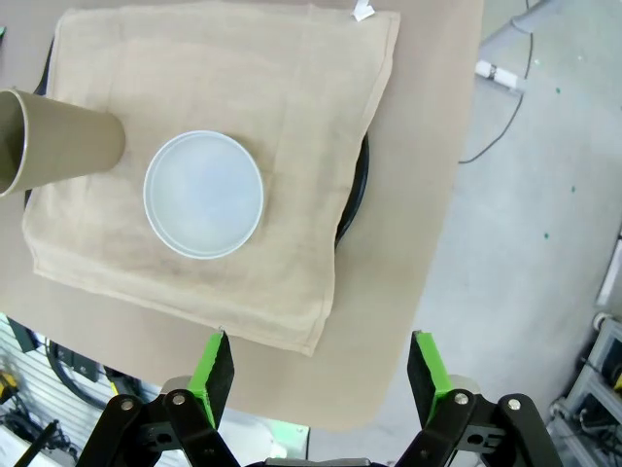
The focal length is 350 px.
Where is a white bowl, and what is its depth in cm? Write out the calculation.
Position in the image: (205, 195)
Edge pixels: (203, 130), (203, 259)
Apparent span = 259 - 130 = 129 px
Real span ≈ 12.4 cm
Distance = focal length · real span / apparent span = 350 · 12.4 / 129 = 33.6 cm
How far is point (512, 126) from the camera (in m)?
1.152
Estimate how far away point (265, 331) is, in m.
0.381
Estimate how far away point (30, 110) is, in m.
0.177
